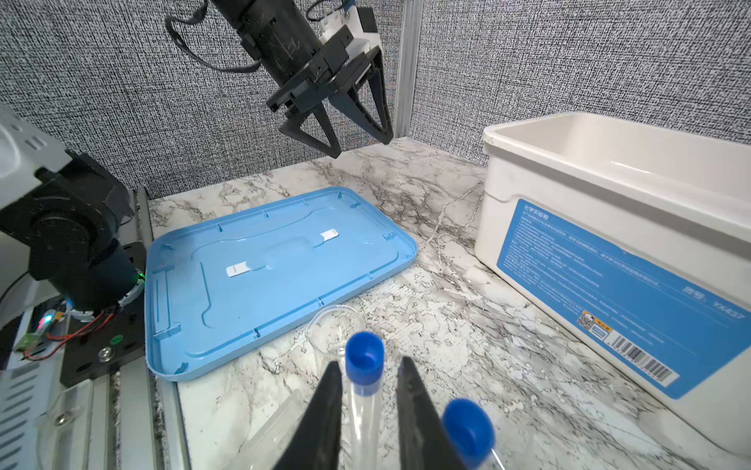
[request] From the middle of the image, which direction, right or left, should a sideways sweep go so that it reaches the border having never met the lid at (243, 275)?
[reply] Right.
[request] Judged from the camera's view, is the sentence 'the lid is not on the gripper's right' false or true?
[reply] True.
